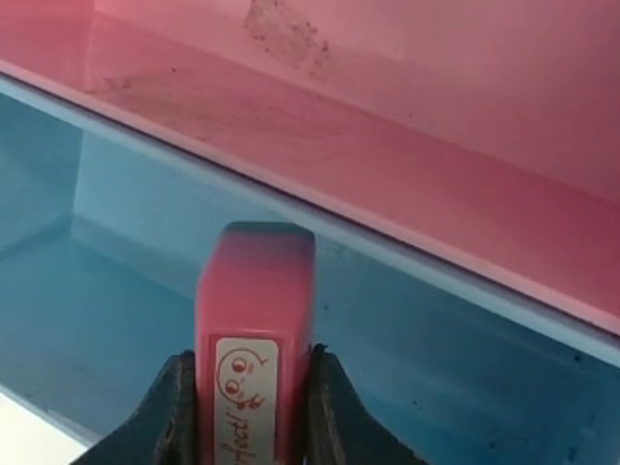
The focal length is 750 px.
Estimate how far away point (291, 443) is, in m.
0.12
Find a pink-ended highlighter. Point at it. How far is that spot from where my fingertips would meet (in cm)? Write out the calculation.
Where the fingertips would meet: at (256, 367), depth ≈ 14.9 cm
Pink-ended highlighter: at (256, 285), depth ≈ 12.4 cm
Forward = object depth - fingertip depth = 12.4 - 14.9 = -2.5 cm
Right of the fingertips ≈ 0.0 cm
Down from the fingertips ≈ -1.7 cm
Distance = sqrt(forward^2 + right^2 + down^2) = sqrt((-2.5)^2 + 0.0^2 + (-1.7)^2) = 3.0 cm
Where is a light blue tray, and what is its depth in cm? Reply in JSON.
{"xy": [50, 234], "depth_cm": 23.5}
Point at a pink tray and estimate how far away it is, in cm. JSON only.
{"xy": [543, 48], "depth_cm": 16.5}
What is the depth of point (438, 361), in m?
0.20
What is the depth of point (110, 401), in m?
0.18
